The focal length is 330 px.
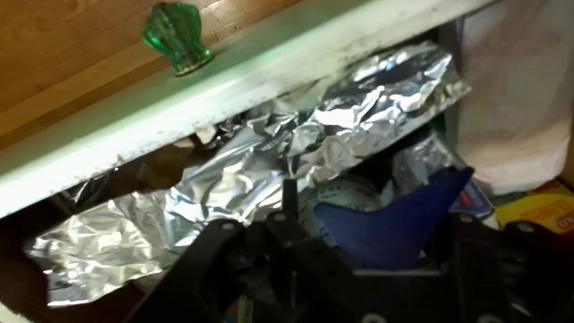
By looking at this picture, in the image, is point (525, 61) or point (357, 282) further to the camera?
point (525, 61)

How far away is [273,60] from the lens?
0.131 metres

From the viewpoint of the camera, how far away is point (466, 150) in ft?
0.759

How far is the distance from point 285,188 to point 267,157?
0.022m

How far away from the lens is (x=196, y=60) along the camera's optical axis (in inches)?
6.48

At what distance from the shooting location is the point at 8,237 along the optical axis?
0.796ft

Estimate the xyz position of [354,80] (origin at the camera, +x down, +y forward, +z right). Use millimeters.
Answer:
(-37, 149, 30)

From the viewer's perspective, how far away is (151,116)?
0.142 metres

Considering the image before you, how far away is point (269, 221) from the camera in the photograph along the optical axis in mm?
121

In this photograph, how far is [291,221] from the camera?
12.1cm

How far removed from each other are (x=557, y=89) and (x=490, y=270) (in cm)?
16.4

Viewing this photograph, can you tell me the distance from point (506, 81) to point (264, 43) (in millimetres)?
141

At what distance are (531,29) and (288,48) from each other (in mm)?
130

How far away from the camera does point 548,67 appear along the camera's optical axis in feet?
0.599

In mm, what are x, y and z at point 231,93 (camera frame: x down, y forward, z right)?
(-29, 139, -24)

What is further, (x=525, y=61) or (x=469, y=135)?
(x=469, y=135)

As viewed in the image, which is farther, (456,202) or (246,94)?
(456,202)

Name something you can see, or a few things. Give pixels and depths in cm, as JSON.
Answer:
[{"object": "drawer", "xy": [251, 76], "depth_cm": 13.4}]
